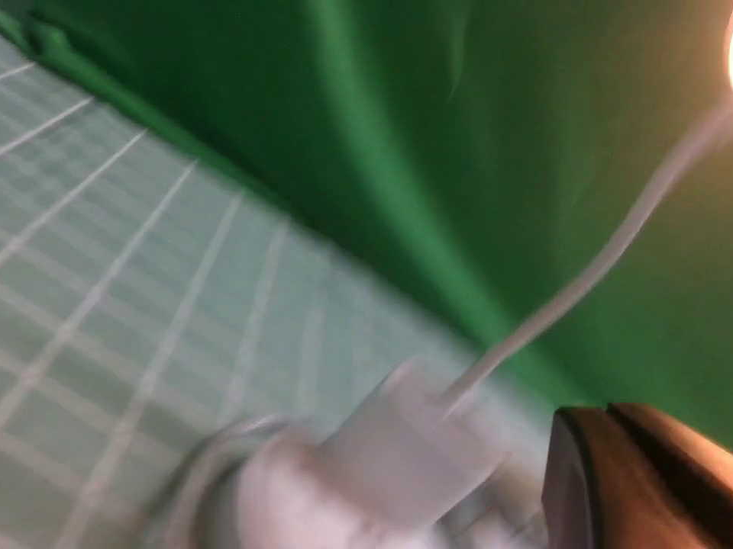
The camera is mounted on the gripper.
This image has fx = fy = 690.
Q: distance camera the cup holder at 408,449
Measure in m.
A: about 0.331m
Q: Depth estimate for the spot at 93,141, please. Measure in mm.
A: about 537mm
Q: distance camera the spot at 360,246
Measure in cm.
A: about 64.9cm
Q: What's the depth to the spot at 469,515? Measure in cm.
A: about 42.3cm
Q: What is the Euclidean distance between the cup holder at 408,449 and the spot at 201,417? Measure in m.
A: about 0.120m
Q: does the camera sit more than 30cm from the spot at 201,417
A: yes
